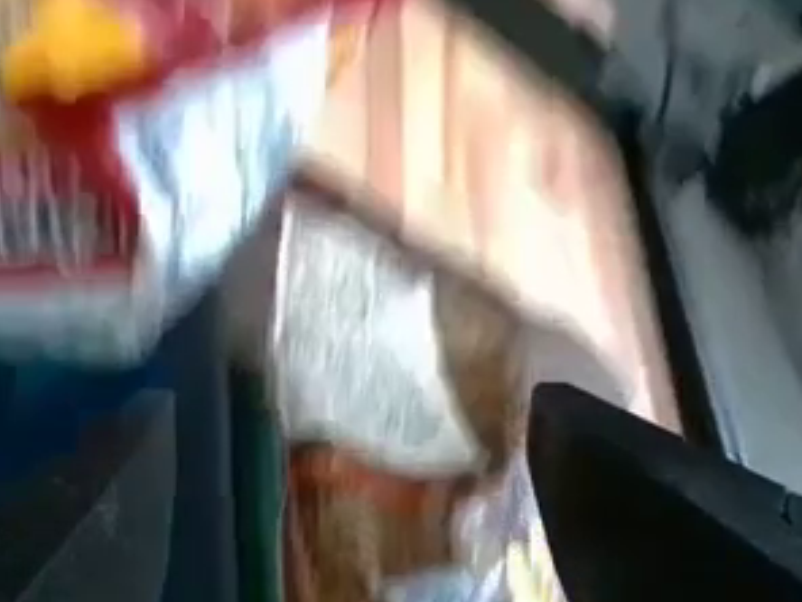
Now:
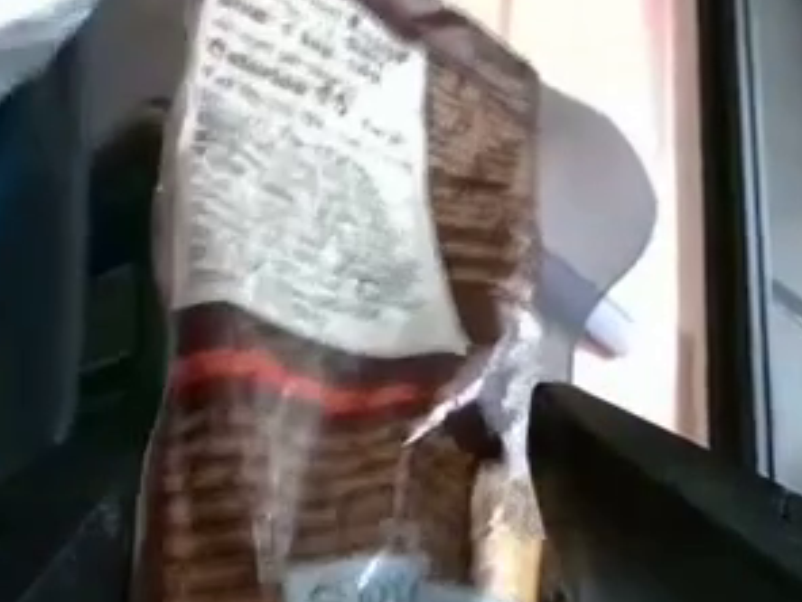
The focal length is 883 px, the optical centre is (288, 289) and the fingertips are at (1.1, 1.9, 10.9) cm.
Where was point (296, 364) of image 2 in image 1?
[369, 477]
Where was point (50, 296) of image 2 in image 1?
[208, 449]
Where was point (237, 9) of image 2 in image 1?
[299, 260]
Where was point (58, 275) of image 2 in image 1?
[213, 431]
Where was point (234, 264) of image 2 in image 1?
[321, 415]
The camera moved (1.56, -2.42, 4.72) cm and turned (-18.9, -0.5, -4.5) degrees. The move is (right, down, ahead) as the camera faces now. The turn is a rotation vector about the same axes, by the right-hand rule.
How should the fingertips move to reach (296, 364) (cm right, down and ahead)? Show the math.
In image 1: (369, 477)
Lens distortion: small
Without the rotation = (369, 477) rotated by (18.9, 0.5, 4.5) degrees = (372, 189)
Parallax in y = 189 - 364 = -175 px
Pixels from centre = 189 - 289 = -100 px
Depth = (focal length * move down - pixels from centre * move ahead) / parallax = (883 * (-2.42) - (-100) * 4.72) / (-175) = (-2136.86 - (-472)) / (-175) = -1664.86 / (-175) = 9.5 cm
Right of the camera = (x - centre x) * depth / focal length = (296 - 288) * 9.5 / 883 = 0.1 cm
Down from the camera = (y - centre y) * depth / focal length = (364 - 289) * 9.5 / 883 = 0.8 cm
Offset = (right, down, depth) - fingertips = (0.1, 0.8, 9.5) - (1.1, 1.9, 10.9) = (-1.0, -1.1, -1.4) cm
Is that point where the fingertips would close? maybe
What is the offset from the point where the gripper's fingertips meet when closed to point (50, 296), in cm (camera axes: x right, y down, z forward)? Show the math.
In image 1: (208, 449)
Lens distortion: small
Without the rotation = (208, 449) rotated by (18.9, 0.5, 4.5) degrees = (215, 149)
Parallax in x = 215 - 50 = 165 px
Pixels from centre = 215 - 288 = -73 px
Depth = (focal length * move right - pixels from centre * move ahead) / parallax = (883 * 1.56 - (-73) * 4.72) / 165 = (1377.48 - (-344.56)) / 165 = 1722.04 / 165 = 10.4 cm
Right of the camera = (x - centre x) * depth / focal length = (50 - 288) * 10.4 / 883 = -2.8 cm
Down from the camera = (y - centre y) * depth / focal length = (296 - 289) * 10.4 / 883 = 0.1 cm
Offset = (right, down, depth) - fingertips = (-2.8, 0.1, 10.4) - (1.1, 1.9, 10.9) = (-3.9, -1.8, -0.5) cm
Is that point where the fingertips would close? no
